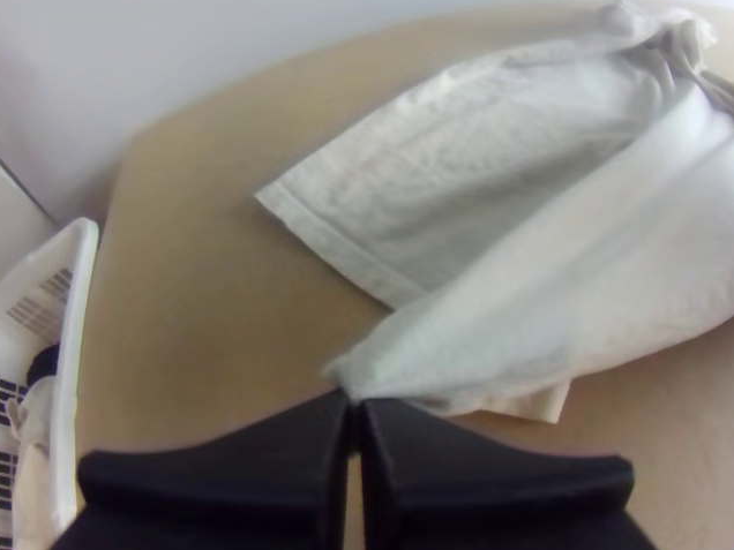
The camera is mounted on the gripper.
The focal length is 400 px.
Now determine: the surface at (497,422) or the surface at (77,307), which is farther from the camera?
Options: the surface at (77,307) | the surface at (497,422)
the surface at (77,307)
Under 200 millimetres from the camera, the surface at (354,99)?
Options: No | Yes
No
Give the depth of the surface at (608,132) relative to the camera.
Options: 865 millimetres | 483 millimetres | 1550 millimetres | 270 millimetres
270 millimetres
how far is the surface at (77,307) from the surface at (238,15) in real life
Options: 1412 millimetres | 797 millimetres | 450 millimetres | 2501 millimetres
450 millimetres
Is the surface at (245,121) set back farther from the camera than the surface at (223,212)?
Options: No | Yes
Yes
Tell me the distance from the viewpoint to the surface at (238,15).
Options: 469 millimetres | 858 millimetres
469 millimetres
